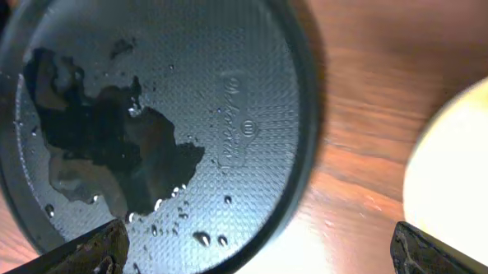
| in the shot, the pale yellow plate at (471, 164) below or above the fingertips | above |
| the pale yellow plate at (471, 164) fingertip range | 191 mm |
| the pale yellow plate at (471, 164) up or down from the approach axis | down |
